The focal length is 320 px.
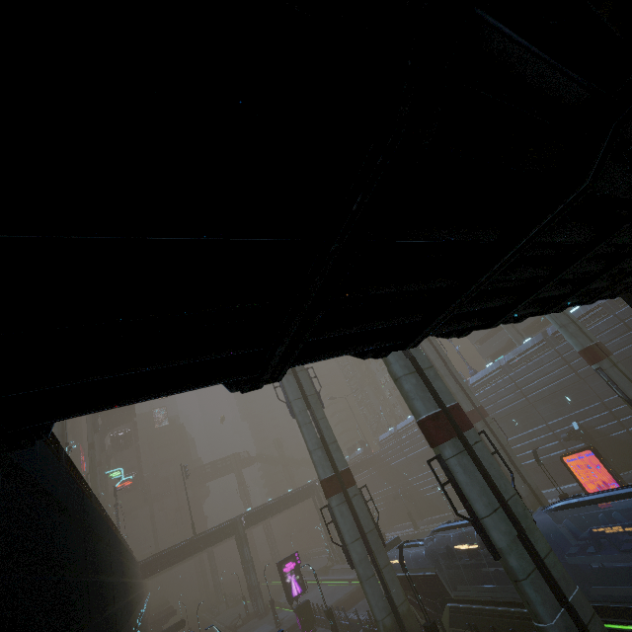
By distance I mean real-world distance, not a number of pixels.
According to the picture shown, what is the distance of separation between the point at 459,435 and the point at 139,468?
85202 millimetres

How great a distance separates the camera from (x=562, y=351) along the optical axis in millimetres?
32375

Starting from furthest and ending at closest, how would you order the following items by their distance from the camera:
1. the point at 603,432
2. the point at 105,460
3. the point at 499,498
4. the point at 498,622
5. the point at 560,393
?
the point at 105,460, the point at 560,393, the point at 603,432, the point at 498,622, the point at 499,498

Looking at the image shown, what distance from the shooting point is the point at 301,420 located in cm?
2167

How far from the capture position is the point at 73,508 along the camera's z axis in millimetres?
6684

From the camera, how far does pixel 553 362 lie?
3316 cm

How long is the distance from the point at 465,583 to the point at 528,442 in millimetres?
23458

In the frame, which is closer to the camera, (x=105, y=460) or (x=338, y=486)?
(x=338, y=486)

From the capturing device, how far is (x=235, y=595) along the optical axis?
6250cm

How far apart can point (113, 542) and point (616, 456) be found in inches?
1602

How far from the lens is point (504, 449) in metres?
26.7

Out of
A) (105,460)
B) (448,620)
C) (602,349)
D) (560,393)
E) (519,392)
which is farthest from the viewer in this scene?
(105,460)

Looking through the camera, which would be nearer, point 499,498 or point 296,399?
point 499,498

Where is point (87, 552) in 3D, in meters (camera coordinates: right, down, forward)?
(-5.43, 5.62, 7.51)

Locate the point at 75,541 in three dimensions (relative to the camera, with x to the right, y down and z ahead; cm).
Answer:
(-490, 460, 644)

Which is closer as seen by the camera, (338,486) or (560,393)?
(338,486)

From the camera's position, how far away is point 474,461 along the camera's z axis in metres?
11.8

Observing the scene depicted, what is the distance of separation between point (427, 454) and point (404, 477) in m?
8.00

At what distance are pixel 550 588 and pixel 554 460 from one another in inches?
1219

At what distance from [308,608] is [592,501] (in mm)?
28496

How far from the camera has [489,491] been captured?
11289 mm

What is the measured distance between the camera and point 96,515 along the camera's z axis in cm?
966

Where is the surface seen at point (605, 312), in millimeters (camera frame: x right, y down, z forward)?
(27215, -325, 29672)
